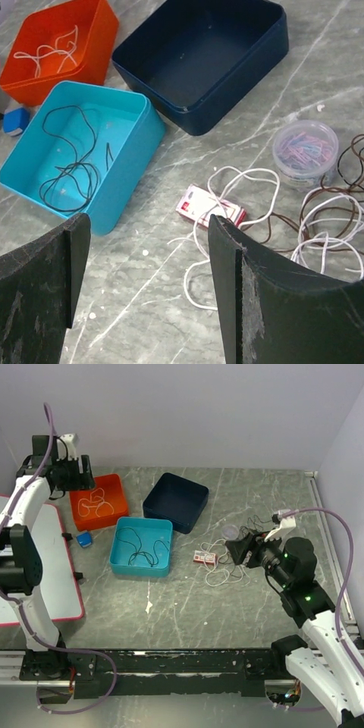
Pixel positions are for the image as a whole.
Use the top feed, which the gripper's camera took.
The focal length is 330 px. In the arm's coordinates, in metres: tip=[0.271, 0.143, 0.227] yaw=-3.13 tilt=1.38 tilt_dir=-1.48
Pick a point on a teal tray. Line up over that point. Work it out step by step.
Teal tray: pixel (133, 178)
Going straight down, the gripper lands at: (237, 295)
Error right in the picture ≈ -0.115 m
Error up in the picture ≈ 0.148 m
Picture right, in the arm's axes = (cos(yaw), sin(yaw)) = (cos(-3.13), sin(-3.13)) = (-1.000, -0.012)
Picture up, in the arm's axes = (-sin(yaw), cos(yaw)) = (0.012, -1.000)
Move = error right * picture right + error up * picture up = -0.115 * (-1.000, -0.012) + 0.148 * (0.012, -1.000) = (0.117, -0.147) m
Target = tip + move = (0.271, 0.143) + (0.117, -0.147) = (0.388, -0.004) m
Distance to move = sqrt(0.117^2 + (-0.147)^2) = 0.188 m
Already lined up (within 0.02 m)? 0.188 >= 0.02, so no
